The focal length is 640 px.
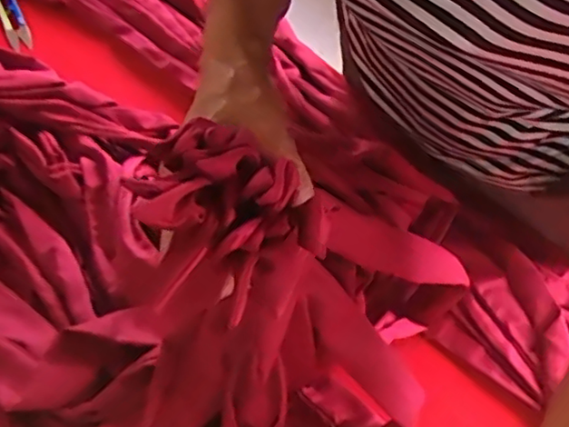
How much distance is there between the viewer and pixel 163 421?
0.412 m

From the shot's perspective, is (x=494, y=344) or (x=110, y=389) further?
(x=494, y=344)

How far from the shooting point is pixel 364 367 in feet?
1.376

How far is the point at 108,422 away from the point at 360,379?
6.48 inches

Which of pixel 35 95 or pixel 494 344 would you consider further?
pixel 35 95

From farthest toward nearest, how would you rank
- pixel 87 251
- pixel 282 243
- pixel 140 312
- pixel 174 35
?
pixel 174 35 → pixel 87 251 → pixel 140 312 → pixel 282 243

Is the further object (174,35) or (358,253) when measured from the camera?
(174,35)

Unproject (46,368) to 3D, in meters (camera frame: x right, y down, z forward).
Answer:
(-0.153, 0.100, 0.426)

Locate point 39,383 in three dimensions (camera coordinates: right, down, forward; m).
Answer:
(-0.155, 0.108, 0.420)

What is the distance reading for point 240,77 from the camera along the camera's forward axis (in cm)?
35.4

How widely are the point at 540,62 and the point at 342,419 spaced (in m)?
0.310

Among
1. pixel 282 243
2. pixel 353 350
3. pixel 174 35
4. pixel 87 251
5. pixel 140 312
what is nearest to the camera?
pixel 282 243

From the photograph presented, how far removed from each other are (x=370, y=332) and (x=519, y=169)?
0.164 m

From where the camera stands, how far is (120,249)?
49.4cm

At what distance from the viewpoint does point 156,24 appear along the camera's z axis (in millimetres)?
706

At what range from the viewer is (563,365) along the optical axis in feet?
1.562

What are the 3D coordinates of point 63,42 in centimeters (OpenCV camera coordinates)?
(-24.2, -18.8, 71.6)

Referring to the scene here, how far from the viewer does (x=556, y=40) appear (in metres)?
0.258

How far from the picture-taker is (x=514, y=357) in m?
0.492

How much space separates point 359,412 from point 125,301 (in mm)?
192

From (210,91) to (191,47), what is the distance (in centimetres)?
35.0

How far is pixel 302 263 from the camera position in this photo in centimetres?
37.9

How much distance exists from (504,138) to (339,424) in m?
0.237
